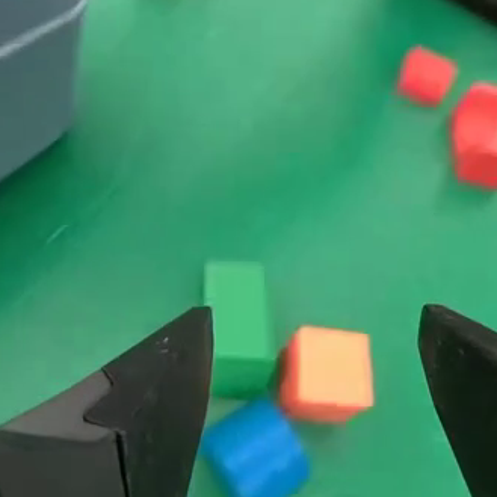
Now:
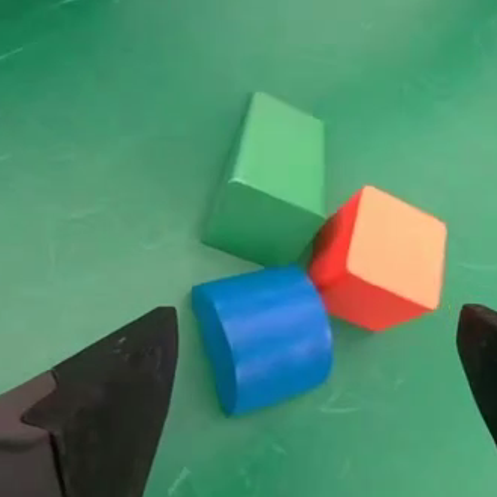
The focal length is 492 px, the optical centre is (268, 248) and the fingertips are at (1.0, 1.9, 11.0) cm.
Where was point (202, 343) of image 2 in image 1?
[212, 478]
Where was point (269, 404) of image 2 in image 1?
out of view
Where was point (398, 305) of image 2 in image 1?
[343, 411]
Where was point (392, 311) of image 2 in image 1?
[343, 413]
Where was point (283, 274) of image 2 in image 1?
[258, 409]
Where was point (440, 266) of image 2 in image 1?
[368, 371]
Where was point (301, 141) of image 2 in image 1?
[249, 296]
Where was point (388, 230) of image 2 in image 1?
[324, 357]
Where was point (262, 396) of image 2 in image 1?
out of view
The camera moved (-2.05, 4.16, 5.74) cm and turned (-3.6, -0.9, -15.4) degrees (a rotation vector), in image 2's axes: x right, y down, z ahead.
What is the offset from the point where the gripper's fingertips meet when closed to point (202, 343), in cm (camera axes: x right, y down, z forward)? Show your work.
Match in image 1: (212, 478)
Lens distortion: small
Without the rotation = (212, 478) rotated by (3.6, 0.9, 15.4) degrees = (168, 420)
Shift in y = 420 - 343 = 77 px
Pixels from centre = 420 - 248 = 172 px
Depth = (focal length * move down - pixels from centre * move ahead) / shift = (492 * 4.16 - 172 * 5.74) / 77 = (2046.72 - 987.28) / 77 = 1059.44 / 77 = 13.8 cm
Right of the camera = (x - centre x) * depth / focal length = (202 - 268) * 13.8 / 492 = -1.9 cm
Down from the camera = (y - centre y) * depth / focal length = (343 - 248) * 13.8 / 492 = 2.7 cm
Offset = (right, down, depth) - fingertips = (-1.9, 2.7, 13.8) - (1.0, 1.9, 11.0) = (-2.9, 0.8, 2.8) cm
Between the fingers? no
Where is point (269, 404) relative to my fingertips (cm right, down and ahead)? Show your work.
Match in image 1: out of view, so can't triangulate
Estimated depth ≈ 13.4 cm
Right of the camera = (x - centre x) * depth / focal length = (269 - 268) * 13.4 / 492 = 0.0 cm
Down from the camera = (y - centre y) * depth / focal length = (404 - 248) * 13.4 / 492 = 4.2 cm
Offset = (right, down, depth) - fingertips = (0.0, 4.2, 13.4) - (1.0, 1.9, 11.0) = (-1.0, 2.3, 2.4) cm
Between the fingers? no
